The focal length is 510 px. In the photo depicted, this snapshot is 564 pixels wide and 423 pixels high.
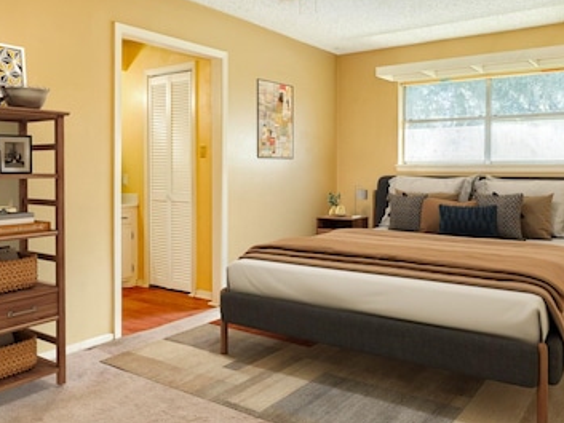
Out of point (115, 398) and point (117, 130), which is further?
point (117, 130)

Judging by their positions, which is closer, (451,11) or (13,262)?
(13,262)

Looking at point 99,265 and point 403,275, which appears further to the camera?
point 99,265

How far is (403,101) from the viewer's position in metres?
5.51

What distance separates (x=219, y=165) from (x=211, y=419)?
2.45 m

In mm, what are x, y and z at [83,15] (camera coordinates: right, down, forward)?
(-1320, -1331, 3522)

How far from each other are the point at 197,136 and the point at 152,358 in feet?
7.13

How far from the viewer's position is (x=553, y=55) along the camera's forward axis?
4.23 meters

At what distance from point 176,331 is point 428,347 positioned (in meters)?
2.11

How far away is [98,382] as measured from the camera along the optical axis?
3098 mm

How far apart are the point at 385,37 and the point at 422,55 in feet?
1.64

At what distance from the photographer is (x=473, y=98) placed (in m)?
5.03

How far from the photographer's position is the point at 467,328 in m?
2.45

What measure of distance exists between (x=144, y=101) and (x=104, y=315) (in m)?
2.42

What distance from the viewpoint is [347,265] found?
3.03 metres

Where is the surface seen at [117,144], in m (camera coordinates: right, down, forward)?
(-1.16, -0.49, 3.78)

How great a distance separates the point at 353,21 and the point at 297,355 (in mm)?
2957

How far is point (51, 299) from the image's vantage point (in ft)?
9.88

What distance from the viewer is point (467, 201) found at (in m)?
4.31

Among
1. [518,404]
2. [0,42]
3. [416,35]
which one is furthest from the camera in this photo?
[416,35]

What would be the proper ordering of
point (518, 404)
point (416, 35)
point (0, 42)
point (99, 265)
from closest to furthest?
point (518, 404)
point (0, 42)
point (99, 265)
point (416, 35)

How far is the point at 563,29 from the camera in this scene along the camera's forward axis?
4.38 m

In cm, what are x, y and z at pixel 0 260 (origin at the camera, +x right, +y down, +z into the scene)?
(-147, 25, 291)
